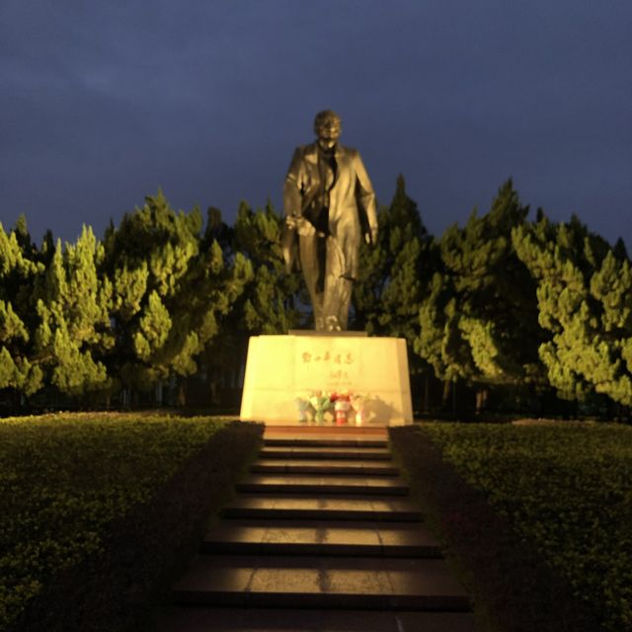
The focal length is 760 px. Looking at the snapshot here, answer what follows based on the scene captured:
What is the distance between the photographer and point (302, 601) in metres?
4.89

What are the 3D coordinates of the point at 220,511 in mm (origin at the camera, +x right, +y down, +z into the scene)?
(-816, 1671, 6531)

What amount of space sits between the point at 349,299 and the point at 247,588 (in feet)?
23.4

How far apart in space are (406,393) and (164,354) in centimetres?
812

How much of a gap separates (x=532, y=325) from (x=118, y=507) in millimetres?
14599

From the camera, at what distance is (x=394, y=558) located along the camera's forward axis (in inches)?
227

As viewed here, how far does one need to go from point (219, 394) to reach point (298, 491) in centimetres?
1766

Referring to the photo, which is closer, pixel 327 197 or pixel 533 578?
pixel 533 578

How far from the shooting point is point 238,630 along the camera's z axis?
4477 mm

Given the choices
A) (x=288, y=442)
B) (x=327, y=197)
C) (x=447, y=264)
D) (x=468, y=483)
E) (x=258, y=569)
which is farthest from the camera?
(x=447, y=264)

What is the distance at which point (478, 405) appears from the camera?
21641 mm

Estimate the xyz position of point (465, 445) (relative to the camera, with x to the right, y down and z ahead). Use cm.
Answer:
(164, 143, 838)

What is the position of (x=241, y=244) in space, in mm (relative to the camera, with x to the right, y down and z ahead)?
(-2168, -2082, 22172)

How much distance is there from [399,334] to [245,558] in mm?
15448

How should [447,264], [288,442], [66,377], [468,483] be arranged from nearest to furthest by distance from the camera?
[468,483]
[288,442]
[66,377]
[447,264]

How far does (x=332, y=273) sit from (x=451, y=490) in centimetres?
569

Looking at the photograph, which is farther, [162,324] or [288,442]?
[162,324]

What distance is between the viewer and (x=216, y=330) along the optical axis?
20031 mm

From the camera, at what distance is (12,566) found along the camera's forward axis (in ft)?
15.4

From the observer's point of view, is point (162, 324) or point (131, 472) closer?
point (131, 472)

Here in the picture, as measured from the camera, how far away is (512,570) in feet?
14.9

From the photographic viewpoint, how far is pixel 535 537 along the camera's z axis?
5234 millimetres

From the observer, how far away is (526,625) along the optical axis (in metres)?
3.85
